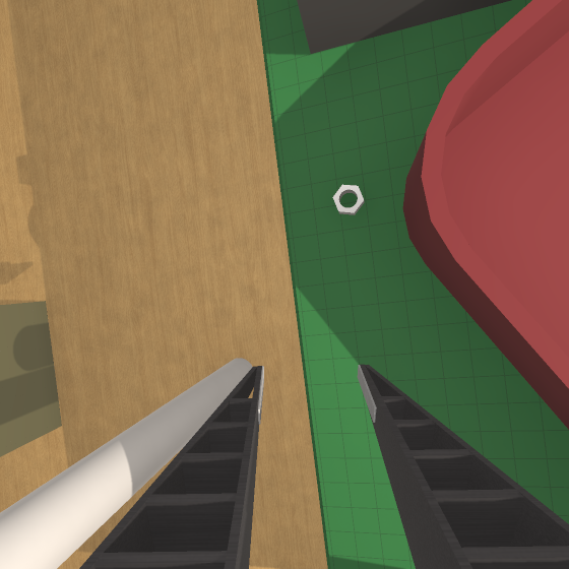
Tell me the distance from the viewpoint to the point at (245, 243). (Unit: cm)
~102.0 centimeters
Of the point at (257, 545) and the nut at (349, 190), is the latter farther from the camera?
no
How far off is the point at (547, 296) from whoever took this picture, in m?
~0.146 meters
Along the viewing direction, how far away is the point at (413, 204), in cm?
~13.2 centimeters
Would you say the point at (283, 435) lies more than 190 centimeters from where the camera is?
no
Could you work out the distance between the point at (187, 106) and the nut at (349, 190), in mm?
~1075 millimeters
